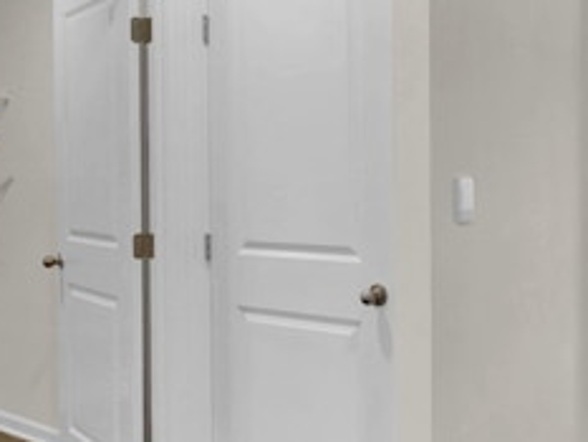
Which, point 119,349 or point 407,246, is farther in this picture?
point 119,349

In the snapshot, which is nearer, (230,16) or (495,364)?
(495,364)

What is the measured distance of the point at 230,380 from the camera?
8.76 feet

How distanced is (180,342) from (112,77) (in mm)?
968

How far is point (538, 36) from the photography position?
2298 millimetres

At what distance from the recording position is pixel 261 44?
8.20 ft

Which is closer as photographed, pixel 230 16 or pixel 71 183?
pixel 230 16

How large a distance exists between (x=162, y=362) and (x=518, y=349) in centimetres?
120

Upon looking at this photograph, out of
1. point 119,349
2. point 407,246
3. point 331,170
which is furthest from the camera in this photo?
point 119,349

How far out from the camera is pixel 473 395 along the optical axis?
6.71 feet

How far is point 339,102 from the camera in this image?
2273 millimetres

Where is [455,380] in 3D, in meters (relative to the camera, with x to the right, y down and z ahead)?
(0.43, 0.42, 1.98)

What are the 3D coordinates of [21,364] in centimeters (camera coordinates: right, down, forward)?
(-124, 68, 414)

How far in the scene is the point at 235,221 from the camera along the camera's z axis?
8.61 ft

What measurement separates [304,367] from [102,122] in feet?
3.98

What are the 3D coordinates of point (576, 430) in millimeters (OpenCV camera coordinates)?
(1001, 752, 2574)

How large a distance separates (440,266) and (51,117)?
2.54 m

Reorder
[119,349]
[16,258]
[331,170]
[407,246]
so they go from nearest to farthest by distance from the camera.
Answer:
[407,246] → [331,170] → [119,349] → [16,258]

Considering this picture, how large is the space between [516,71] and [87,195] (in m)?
1.71

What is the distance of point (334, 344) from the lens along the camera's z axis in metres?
2.33

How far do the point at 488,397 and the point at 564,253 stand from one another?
0.66 m

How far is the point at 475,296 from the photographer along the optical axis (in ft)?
6.69

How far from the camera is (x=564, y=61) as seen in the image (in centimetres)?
245
